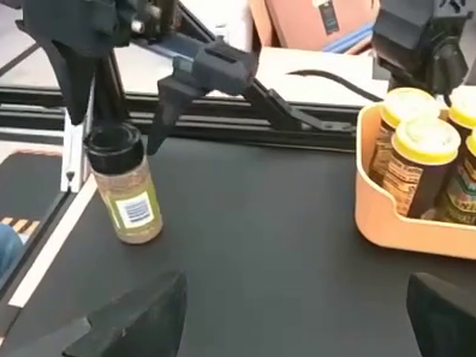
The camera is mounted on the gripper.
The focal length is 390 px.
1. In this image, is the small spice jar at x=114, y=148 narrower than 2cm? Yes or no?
No
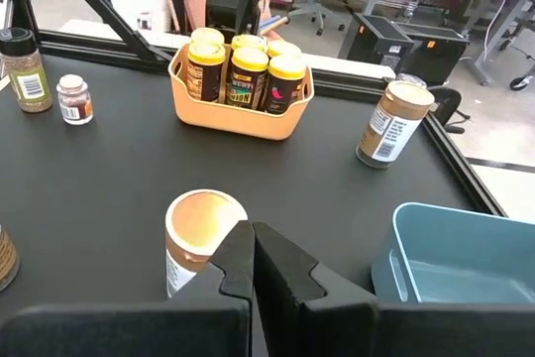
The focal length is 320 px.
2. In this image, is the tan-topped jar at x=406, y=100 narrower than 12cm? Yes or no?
Yes
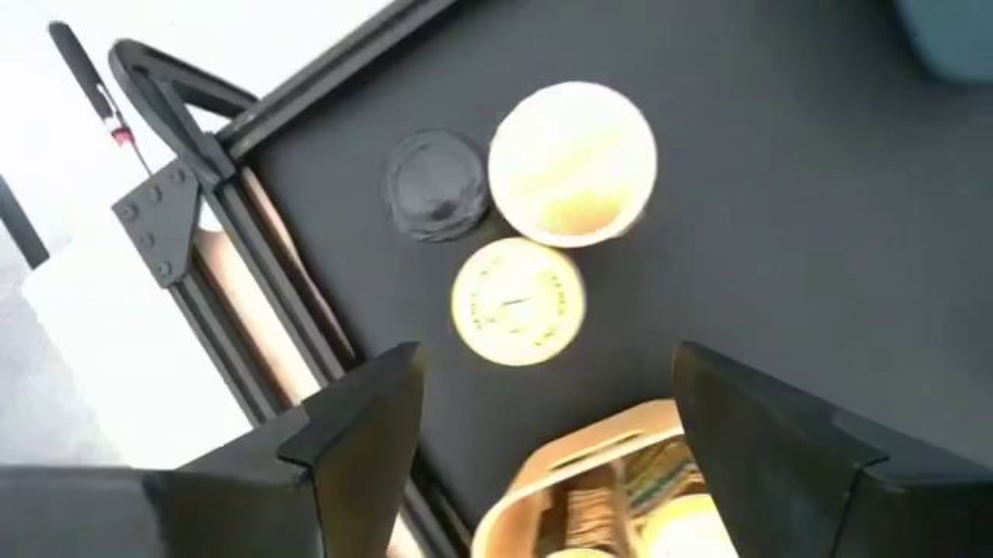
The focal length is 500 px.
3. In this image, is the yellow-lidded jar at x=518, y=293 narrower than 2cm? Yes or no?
No
